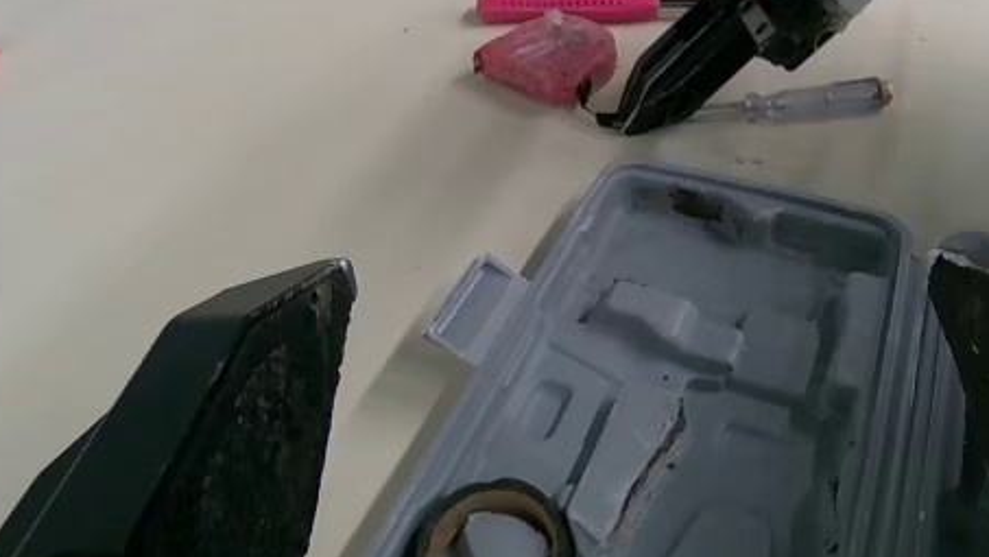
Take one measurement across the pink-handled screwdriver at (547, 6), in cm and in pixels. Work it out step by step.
Physical size ≈ 10.0 cm
Edges: (477, 6), (662, 6)
Apparent size = 662 − 477 = 185 px
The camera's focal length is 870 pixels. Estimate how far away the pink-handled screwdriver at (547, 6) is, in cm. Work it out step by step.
Depth = focal length × physical size / apparent size = 870 × 10.0 / 185 = 47.0 cm
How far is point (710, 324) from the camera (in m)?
0.281
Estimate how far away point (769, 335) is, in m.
0.282
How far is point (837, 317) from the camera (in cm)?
28.3
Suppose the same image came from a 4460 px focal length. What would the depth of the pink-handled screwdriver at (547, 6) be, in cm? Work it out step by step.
Depth = focal length × physical size / apparent size = 4460 × 10.0 / 185 = 241.1 cm
